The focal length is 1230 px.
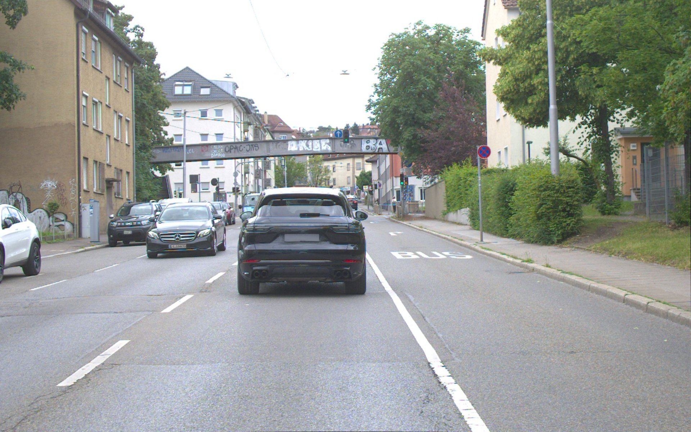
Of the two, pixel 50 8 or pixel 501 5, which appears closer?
pixel 50 8

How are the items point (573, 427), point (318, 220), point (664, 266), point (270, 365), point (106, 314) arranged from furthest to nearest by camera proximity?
1. point (664, 266)
2. point (318, 220)
3. point (106, 314)
4. point (270, 365)
5. point (573, 427)

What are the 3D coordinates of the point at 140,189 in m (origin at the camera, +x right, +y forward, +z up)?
(-10.82, 65.79, 1.15)

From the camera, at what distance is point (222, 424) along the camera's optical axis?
8394mm

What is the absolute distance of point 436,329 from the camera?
46.5ft

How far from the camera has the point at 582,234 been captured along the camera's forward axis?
33.0 meters

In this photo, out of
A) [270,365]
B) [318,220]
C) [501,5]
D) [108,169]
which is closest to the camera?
[270,365]

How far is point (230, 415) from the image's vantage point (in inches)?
343

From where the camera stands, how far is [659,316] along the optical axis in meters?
15.5

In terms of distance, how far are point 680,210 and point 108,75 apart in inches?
1289

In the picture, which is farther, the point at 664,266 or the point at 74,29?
the point at 74,29

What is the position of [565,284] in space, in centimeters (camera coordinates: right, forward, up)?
(376, 2090, -123)

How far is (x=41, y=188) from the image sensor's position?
52.0m

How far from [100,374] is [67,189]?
42279mm

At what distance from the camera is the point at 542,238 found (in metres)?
34.6

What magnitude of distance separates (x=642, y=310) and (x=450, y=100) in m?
60.5

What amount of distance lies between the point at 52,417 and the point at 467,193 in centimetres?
5359

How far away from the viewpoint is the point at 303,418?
336 inches

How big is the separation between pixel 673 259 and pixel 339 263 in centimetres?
846

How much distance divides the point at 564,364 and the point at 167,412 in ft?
13.2

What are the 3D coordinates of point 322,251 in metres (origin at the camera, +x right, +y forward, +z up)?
(-0.30, 17.70, -0.56)

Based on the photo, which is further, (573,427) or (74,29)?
(74,29)

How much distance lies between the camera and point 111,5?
6374 cm
